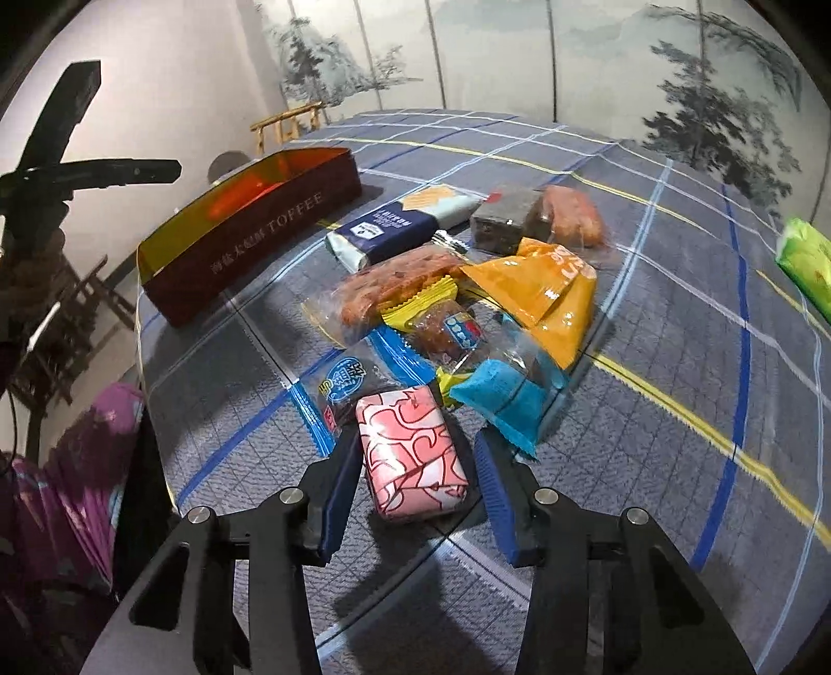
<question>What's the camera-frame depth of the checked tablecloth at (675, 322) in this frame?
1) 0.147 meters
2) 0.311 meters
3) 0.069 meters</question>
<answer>1</answer>
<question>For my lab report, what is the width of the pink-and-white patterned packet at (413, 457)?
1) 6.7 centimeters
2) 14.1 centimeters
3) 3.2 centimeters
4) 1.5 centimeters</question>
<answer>3</answer>
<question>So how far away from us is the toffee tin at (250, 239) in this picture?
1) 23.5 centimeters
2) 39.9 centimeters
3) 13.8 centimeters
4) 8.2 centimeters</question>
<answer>1</answer>
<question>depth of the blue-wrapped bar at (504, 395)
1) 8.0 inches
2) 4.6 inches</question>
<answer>2</answer>
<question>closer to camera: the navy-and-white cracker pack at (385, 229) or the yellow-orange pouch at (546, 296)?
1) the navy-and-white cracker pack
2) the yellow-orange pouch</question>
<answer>2</answer>
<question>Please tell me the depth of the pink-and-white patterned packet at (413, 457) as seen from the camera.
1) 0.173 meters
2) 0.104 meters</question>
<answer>2</answer>
